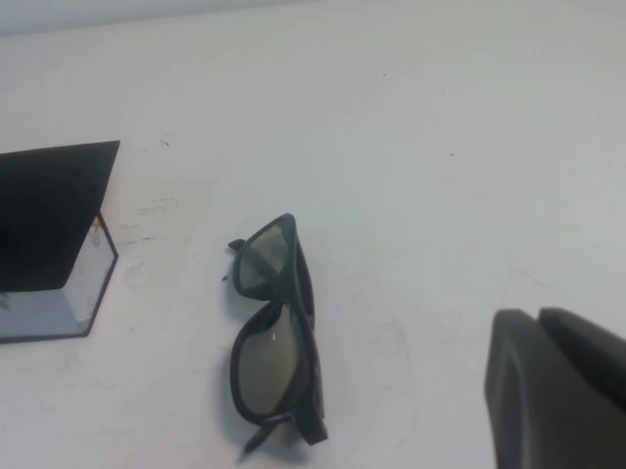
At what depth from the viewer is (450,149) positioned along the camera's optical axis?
0.421 meters

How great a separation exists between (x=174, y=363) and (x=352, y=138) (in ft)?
0.750

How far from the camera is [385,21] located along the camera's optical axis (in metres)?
0.615

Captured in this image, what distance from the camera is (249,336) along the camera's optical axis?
0.292 meters

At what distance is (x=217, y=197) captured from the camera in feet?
1.336

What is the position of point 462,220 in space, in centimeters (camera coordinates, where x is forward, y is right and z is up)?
(36.1, 9.6, 1.3)

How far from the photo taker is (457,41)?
1.828 feet

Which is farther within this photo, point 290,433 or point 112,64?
point 112,64

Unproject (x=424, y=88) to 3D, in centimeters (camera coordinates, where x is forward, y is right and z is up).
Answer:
(49.5, 10.0, 12.8)

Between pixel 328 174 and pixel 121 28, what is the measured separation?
15.43 inches

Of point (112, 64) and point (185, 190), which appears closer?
point (185, 190)

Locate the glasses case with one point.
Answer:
(48, 225)

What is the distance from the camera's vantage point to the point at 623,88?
46.2 centimetres

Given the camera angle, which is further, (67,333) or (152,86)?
(152,86)

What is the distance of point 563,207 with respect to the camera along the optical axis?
360 millimetres

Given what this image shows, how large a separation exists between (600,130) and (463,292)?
194mm

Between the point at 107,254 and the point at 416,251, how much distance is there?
7.32 inches

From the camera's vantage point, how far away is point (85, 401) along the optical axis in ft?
0.944
